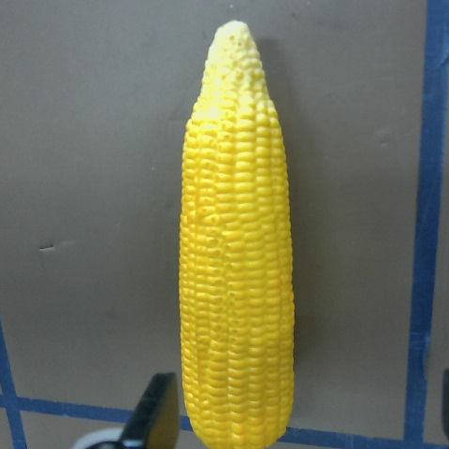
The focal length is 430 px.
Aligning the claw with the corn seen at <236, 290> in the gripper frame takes 0.027 m left and 0.032 m up.
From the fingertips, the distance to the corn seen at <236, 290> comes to 0.043 m.
